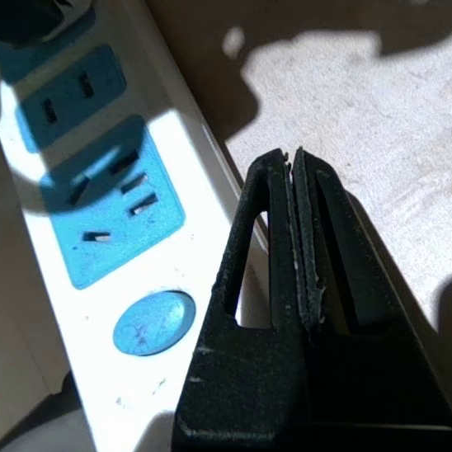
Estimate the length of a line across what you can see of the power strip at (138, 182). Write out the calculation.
Physical span ≈ 5.7 cm
Endpoints: (24, 218), (222, 156)
Span in the image = √((222 - 24)² + (218 - 156)²) = 207 px
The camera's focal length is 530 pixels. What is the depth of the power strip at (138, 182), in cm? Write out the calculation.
Distance = focal length · physical span / span in the image = 530 · 5.7 / 207 = 14.6 cm
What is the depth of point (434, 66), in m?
0.14
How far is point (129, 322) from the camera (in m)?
0.13
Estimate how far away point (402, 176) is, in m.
0.14
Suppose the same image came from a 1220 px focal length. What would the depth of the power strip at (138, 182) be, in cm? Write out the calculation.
Distance = focal length · physical span / span in the image = 1220 · 5.7 / 207 = 33.6 cm
